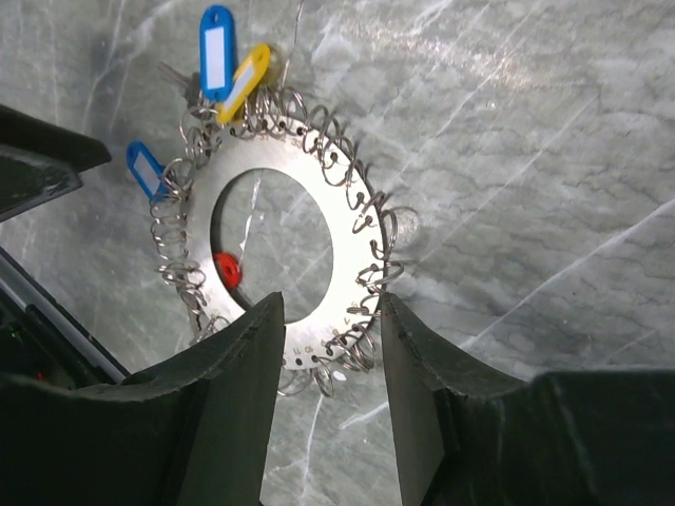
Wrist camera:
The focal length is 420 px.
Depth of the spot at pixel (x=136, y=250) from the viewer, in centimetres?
30.3 cm
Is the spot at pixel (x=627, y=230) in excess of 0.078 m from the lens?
yes
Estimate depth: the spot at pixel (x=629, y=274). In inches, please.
5.7 in
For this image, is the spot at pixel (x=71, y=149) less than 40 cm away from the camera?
yes
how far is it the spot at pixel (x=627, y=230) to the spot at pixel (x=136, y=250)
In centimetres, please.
29.8 cm
